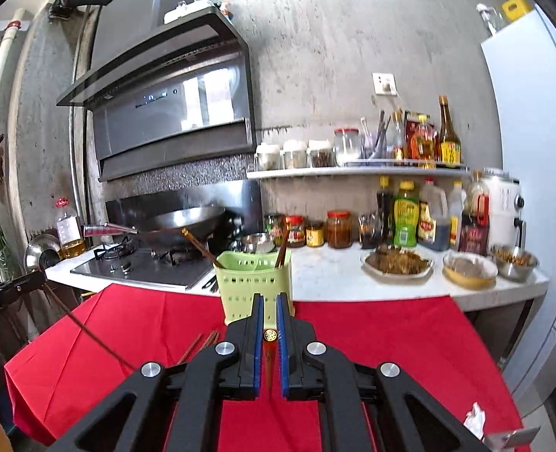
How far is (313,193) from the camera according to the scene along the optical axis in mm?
898

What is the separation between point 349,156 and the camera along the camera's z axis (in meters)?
0.736

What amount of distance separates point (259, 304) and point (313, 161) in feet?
2.387

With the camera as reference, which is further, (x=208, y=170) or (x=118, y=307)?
(x=208, y=170)

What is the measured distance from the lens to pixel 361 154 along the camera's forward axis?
2.420 feet

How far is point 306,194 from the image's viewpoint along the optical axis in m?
0.904

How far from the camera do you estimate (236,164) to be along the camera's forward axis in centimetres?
92.6

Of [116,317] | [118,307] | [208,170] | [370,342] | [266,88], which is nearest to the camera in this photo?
[370,342]

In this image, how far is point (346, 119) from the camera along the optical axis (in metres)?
0.801

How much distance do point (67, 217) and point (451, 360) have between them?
1.703 m

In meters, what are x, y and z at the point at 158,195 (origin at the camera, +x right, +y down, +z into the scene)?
(-0.564, -0.153, 1.033)

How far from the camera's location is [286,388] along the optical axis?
62 mm

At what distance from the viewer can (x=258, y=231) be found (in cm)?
97.2

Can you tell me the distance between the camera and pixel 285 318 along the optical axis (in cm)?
9.7

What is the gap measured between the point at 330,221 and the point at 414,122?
49.1 cm

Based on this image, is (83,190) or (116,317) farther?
(83,190)

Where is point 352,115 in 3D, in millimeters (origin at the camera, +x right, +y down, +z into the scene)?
(277, -414, 791)

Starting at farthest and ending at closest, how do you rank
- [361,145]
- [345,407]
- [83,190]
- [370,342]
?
[83,190] → [361,145] → [370,342] → [345,407]

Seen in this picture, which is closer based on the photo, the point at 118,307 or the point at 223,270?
the point at 223,270

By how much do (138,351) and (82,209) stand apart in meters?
1.215

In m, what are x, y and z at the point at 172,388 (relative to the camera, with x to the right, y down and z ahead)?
(-0.033, 0.051, 0.058)

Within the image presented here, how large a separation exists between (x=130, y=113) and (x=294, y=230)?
941 mm

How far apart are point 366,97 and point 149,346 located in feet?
3.298
